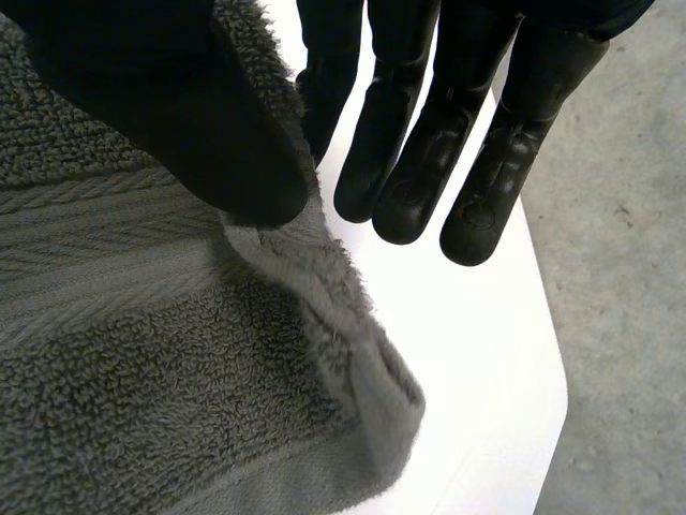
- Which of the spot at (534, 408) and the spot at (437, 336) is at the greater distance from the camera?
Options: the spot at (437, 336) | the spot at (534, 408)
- the spot at (534, 408)
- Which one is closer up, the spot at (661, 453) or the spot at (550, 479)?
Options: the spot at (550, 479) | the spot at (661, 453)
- the spot at (661, 453)
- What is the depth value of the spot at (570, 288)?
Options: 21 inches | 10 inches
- 21 inches
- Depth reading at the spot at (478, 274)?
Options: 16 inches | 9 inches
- 16 inches
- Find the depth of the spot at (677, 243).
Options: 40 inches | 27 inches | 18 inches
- 18 inches
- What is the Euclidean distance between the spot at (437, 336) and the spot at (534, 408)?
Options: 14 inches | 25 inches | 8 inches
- 8 inches
